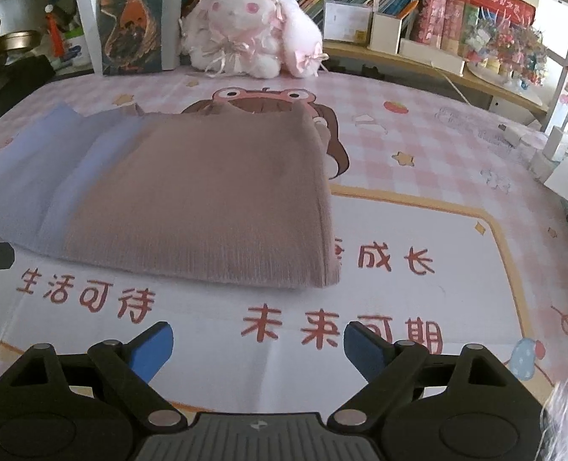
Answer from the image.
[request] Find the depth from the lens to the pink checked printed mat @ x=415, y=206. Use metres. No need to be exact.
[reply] 0.27 metres.
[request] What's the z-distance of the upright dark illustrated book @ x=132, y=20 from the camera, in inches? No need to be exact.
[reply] 17 inches.
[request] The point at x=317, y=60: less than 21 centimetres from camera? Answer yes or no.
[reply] No.
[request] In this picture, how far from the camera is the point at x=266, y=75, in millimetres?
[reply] 443 millimetres.
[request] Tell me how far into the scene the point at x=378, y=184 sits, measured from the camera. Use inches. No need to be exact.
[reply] 11 inches.
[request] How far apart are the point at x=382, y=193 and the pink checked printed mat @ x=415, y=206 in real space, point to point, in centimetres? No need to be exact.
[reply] 3 centimetres.
